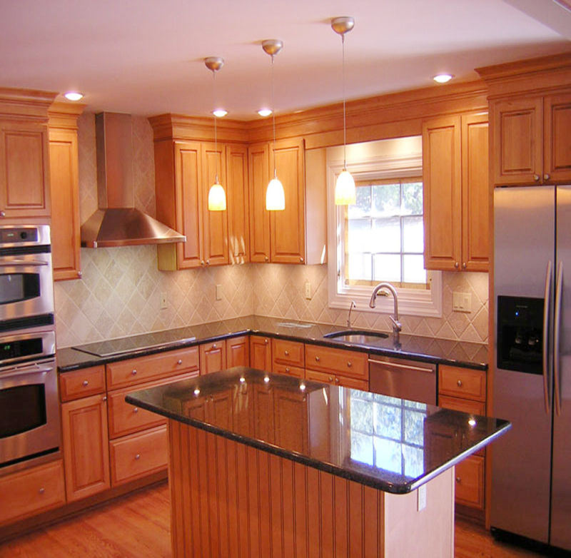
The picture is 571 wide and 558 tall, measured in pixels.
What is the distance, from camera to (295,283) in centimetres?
536

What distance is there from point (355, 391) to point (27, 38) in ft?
6.97

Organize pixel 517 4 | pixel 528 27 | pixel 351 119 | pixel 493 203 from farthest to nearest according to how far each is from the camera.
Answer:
pixel 351 119 → pixel 493 203 → pixel 528 27 → pixel 517 4

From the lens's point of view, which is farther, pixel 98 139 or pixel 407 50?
pixel 98 139

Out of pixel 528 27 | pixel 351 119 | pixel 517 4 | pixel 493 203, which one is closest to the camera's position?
pixel 517 4

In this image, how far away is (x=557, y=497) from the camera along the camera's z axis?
3.33 m

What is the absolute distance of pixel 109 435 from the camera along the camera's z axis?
415 centimetres

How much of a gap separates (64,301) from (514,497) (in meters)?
3.08

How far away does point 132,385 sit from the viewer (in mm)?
4246

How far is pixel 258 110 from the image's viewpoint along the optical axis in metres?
4.62

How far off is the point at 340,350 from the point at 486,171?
1.49m

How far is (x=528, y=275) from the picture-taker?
3348 millimetres

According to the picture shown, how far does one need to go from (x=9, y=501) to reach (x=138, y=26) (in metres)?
2.75

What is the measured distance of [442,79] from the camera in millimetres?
3705

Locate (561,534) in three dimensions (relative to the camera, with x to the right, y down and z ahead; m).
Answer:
(1.43, 1.32, 3.34)

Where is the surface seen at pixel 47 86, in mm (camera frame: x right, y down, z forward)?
(-1345, -1087, 3637)

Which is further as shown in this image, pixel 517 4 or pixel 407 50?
pixel 407 50

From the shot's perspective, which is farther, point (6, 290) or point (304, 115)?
point (304, 115)

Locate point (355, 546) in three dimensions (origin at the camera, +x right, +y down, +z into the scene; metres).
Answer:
(0.25, 0.96, 2.31)

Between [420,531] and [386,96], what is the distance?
2797mm

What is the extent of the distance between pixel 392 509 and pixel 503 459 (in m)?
1.50

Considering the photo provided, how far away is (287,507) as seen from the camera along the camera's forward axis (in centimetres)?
254

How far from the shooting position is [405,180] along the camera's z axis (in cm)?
463
